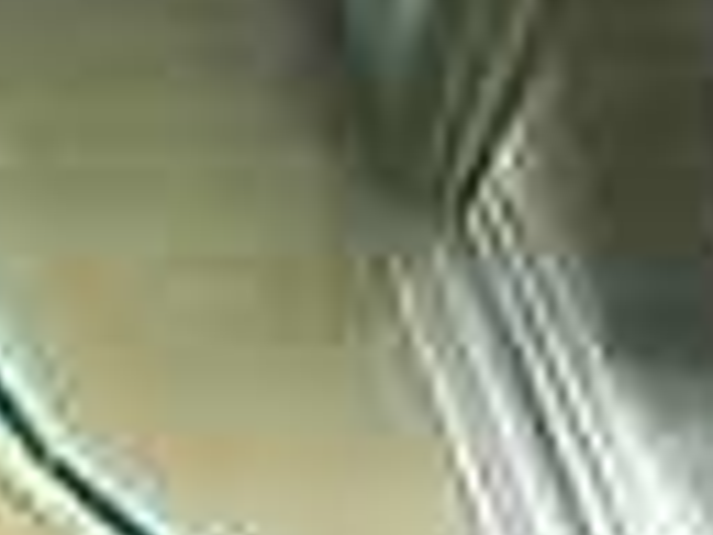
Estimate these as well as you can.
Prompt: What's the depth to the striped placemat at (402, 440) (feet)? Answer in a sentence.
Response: This image doesn't seem to have a striped placemat in it.

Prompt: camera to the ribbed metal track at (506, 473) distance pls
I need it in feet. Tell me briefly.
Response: Maybe 3.8 ft.

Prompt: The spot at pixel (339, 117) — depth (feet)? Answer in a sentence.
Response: It's about 4.5 ft away.

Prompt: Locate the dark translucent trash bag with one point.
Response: The camera can't see the dark translucent trash bag from here.

